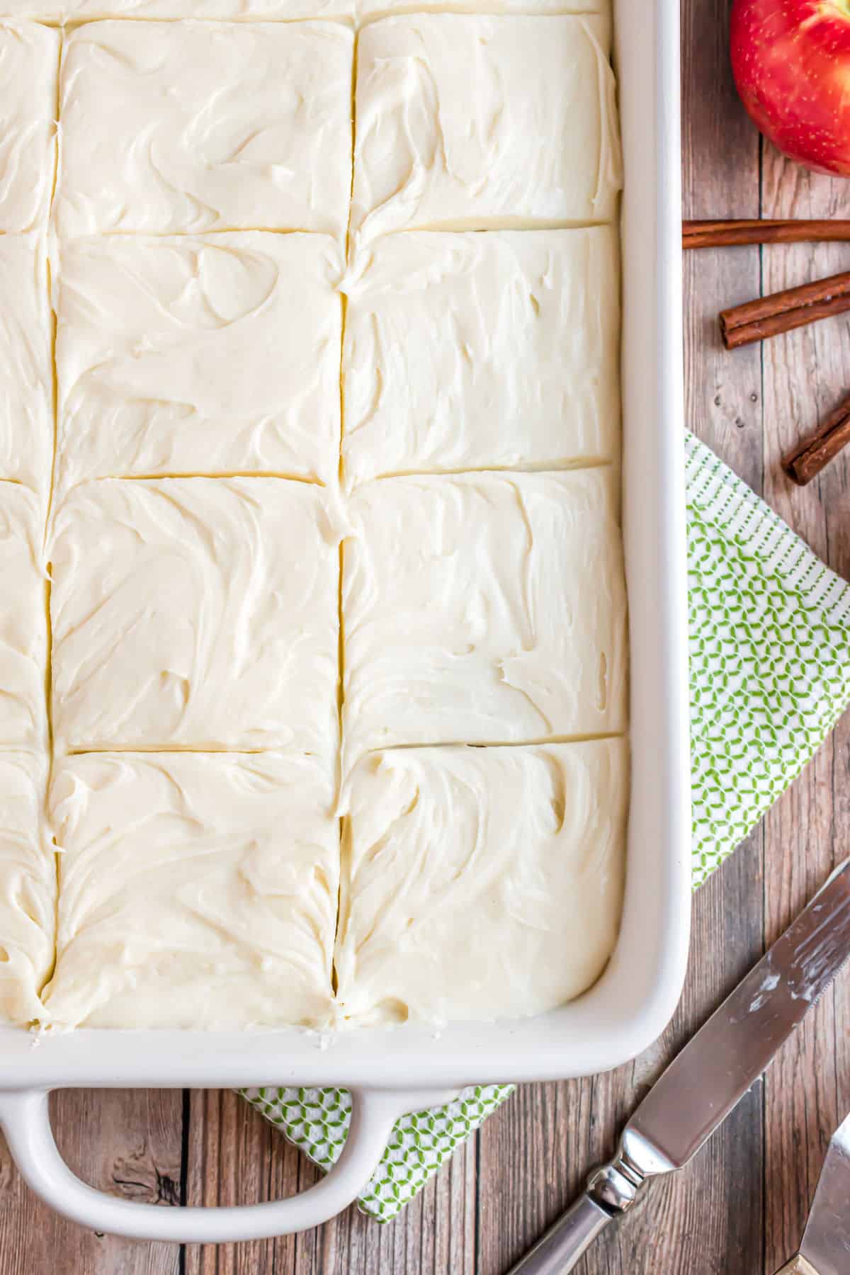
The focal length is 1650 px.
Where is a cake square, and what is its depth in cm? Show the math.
Position in the image: (204, 127)
Edge pixels: (64, 134), (349, 119)
Apparent span = √((349 - 64)² + (134 - 119)²) = 285 px
Physical span ≈ 7.6 cm
Depth = focal length · physical span / apparent span = 1650 · 7.6 / 285 = 44.0 cm
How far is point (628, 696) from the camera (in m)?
0.418
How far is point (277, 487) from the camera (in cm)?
42.5
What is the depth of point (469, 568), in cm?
42.2
